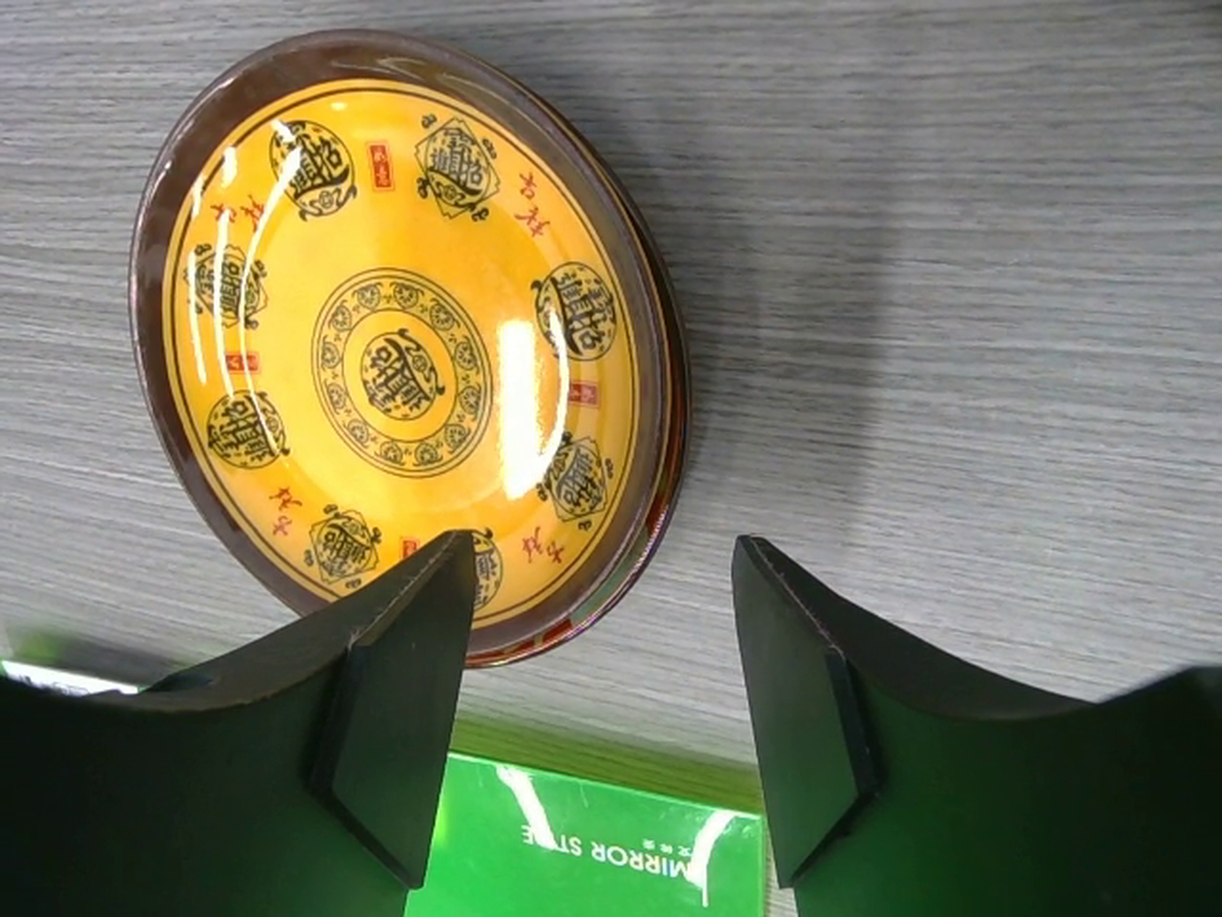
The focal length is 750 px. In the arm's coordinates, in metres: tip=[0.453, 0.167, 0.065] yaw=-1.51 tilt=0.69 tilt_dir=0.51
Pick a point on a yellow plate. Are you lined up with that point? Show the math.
Yellow plate: pixel (392, 363)
Where the gripper would land if it went straight down: (635, 513)
Offset right in the image: about -0.068 m
Offset up in the image: about 0.028 m
Image right, in the arm's axes = (cos(yaw), sin(yaw)) = (cos(-1.51), sin(-1.51)) = (0.061, -0.998)
Image up, in the arm's axes = (-sin(yaw), cos(yaw)) = (0.998, 0.061)
Move = offset right * image right + offset up * image up = -0.068 * (0.061, -0.998) + 0.028 * (0.998, 0.061) = (0.024, 0.070) m
Goal = tip + move = (0.453, 0.167) + (0.024, 0.070) = (0.477, 0.237) m
Length of the move = sqrt(0.024^2 + 0.070^2) = 0.074 m
Lined up (within 0.02 m)? 0.074 >= 0.02, so no
